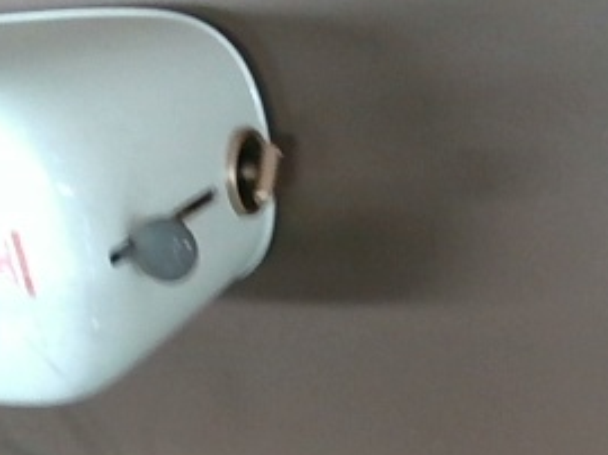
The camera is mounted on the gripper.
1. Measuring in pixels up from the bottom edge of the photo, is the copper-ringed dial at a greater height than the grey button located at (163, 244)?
yes
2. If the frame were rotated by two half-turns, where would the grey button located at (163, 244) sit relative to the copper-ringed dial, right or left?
left
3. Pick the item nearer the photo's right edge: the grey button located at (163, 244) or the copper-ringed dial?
the copper-ringed dial
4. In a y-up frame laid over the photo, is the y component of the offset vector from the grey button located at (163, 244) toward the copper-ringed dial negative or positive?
positive
